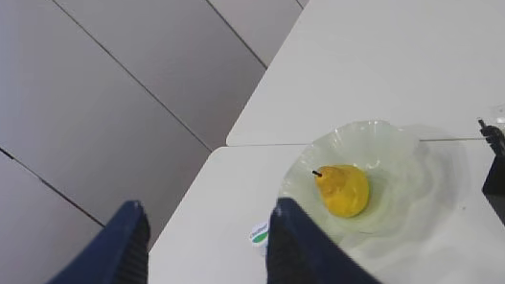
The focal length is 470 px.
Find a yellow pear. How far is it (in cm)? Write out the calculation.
Pixel: (343, 185)
Edges: (335, 165), (355, 214)
Apparent size = sqrt((355 - 335)^2 + (214 - 165)^2) = 53 px
Real size: about 7.1 cm
Distance = focal length * real size / apparent size = 470 * 7.1 / 53 = 63.0 cm
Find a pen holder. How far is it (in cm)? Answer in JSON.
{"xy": [498, 182], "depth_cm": 46.2}
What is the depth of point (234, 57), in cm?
175.4
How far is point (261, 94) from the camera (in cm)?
111.5
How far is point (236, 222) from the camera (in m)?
0.843
